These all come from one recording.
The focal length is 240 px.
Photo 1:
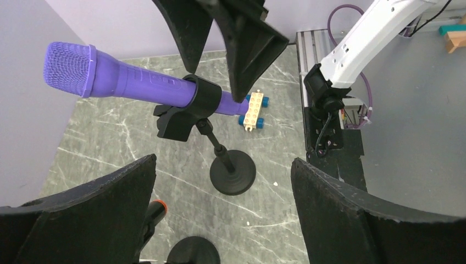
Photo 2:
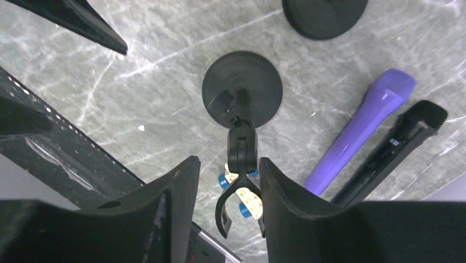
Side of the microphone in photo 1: left.
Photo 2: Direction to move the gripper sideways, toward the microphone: right.
